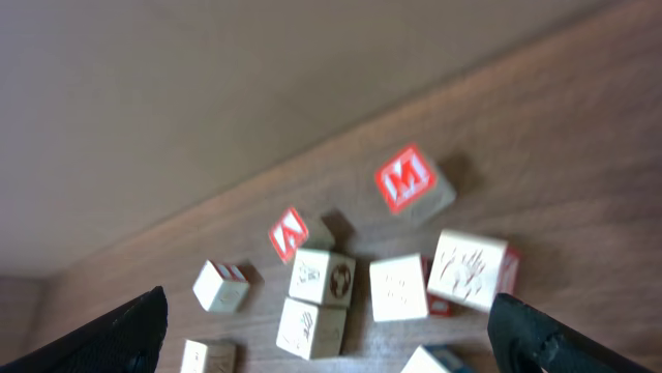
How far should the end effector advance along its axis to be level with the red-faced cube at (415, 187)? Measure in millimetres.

96mm

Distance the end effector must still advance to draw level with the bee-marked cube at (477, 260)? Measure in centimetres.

5.4cm

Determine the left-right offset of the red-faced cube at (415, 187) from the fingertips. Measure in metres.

0.048m to the right

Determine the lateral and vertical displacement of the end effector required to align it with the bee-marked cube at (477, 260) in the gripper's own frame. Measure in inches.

2.7in to the right, 0.9in down

